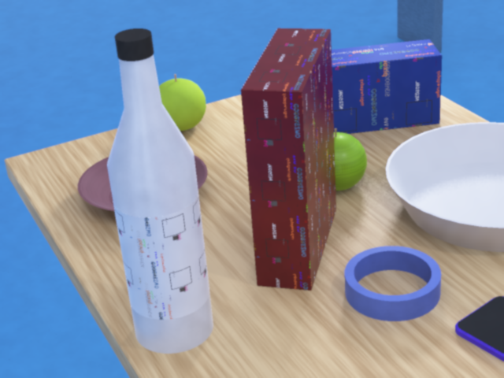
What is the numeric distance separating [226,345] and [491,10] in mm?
3202

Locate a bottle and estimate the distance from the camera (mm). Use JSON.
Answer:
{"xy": [157, 210], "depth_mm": 801}

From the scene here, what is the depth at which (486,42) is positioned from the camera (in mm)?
3515

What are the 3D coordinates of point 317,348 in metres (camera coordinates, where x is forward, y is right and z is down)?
(0.870, 0.061, 0.148)

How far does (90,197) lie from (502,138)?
500 mm

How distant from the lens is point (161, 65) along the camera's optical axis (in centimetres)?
353.9

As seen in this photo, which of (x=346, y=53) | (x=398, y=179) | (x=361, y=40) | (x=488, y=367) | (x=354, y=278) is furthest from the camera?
(x=361, y=40)

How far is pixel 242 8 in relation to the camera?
404.1cm

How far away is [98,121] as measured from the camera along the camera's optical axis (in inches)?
123.96

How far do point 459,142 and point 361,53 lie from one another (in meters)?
0.184

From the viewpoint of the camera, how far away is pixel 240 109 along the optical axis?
133.3 centimetres

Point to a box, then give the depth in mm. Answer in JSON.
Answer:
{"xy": [386, 87], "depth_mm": 1215}

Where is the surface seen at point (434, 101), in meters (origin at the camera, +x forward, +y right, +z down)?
(1.233, 0.239, -0.115)

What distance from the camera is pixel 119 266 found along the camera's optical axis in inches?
39.80

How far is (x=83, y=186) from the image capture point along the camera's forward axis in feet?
3.693

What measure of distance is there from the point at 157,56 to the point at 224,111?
2350 mm

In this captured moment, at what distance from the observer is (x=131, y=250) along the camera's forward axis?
831 millimetres

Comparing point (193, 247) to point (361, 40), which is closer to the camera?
point (193, 247)

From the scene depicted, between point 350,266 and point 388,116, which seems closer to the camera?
point 350,266
